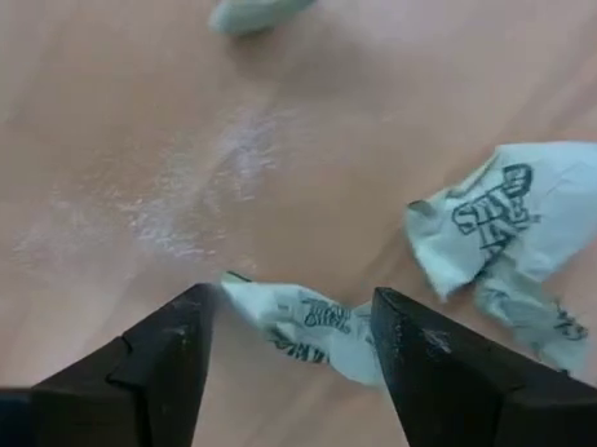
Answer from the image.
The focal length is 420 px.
Query: Can you see if the candy at (357, 348) is left of the fingertips? Write 1 for yes and 0 for no.
Result: 0
